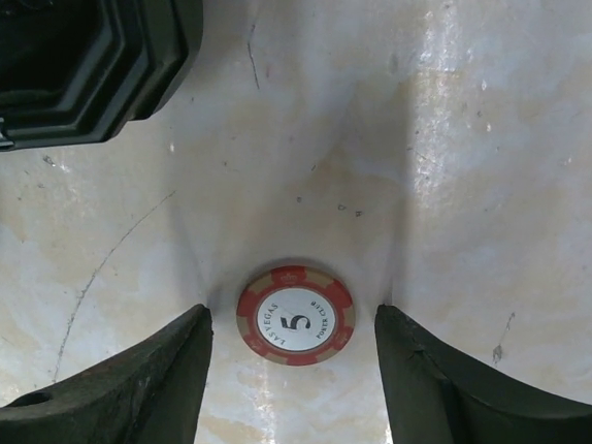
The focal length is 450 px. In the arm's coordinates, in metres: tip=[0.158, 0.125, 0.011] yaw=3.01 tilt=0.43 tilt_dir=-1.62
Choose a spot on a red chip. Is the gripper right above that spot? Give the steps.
Red chip: pixel (296, 315)
Going straight down, the gripper lands at: (296, 309)
Gap right in the picture ≈ -0.001 m
Gap up in the picture ≈ -0.002 m
Picture right, in the arm's axes = (cos(yaw), sin(yaw)) = (cos(3.01), sin(3.01)) = (-0.991, 0.131)
Picture up, in the arm's axes = (-sin(yaw), cos(yaw)) = (-0.131, -0.991)
Move = gap right × picture right + gap up × picture up = -0.001 × (-0.991, 0.131) + (-0.002) × (-0.131, -0.991) = (0.001, 0.002) m
Goal = tip + move = (0.158, 0.125) + (0.001, 0.002) = (0.159, 0.127) m
Length of the move = √(0.001² + 0.002²) = 0.002 m
Lined up (within 0.02 m)? 0.002 < 0.02, so yes
